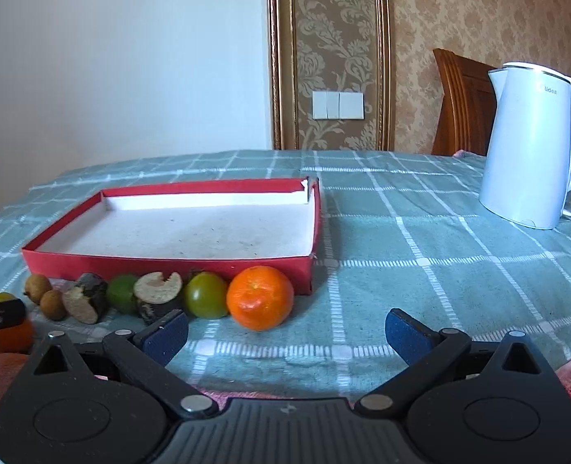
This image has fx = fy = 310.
What distance separates the spot at <523, 177> from the camera? Answer in millimetres. Answer: 321
Distance to the spot at <325, 3> exceeds distance to the spot at <549, 268> by how much? Answer in millimetres. Answer: 510
Check whether the spot at <421, 147> lies at a greater depth than the spot at <233, 88>. Reply YES or NO. Answer: YES
In this image, which is closer: the spot at <440, 241> or the spot at <338, 25>? Answer: spot at <440, 241>
How far is the spot at <549, 268> located from the spot at <523, 177>? Answer in millimetres. Answer: 144
